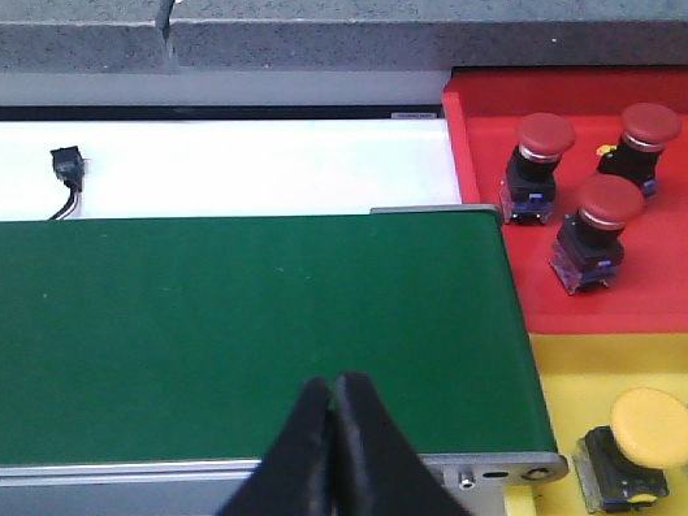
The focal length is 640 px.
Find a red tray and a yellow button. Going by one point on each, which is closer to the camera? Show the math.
Red tray: pixel (683, 280), depth ≈ 42.9 cm
Yellow button: pixel (654, 429), depth ≈ 28.5 cm
Depths: 28.5 < 42.9
Closer to the camera: yellow button
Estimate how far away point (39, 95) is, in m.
0.537
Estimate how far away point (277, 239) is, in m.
0.369
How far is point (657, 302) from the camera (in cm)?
41.8
